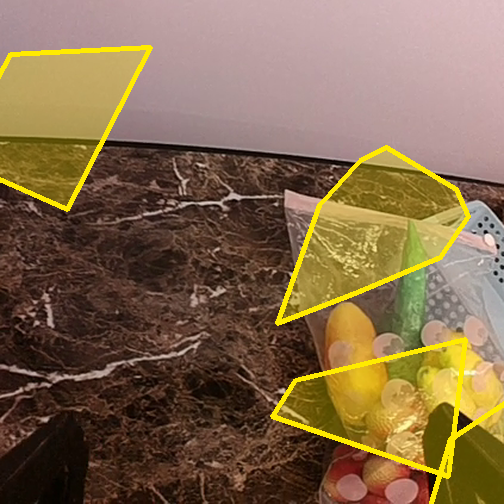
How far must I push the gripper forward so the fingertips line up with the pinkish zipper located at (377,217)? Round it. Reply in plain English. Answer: Moving straight along its axis, the tool tip reaches the level of the pinkish zipper located at (377,217) after 0.29 m.
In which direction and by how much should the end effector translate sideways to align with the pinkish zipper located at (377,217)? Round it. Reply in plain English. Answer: Compared with the fingertips, the pinkish zipper located at (377,217) sits off to the side by 0.12 m to the right.
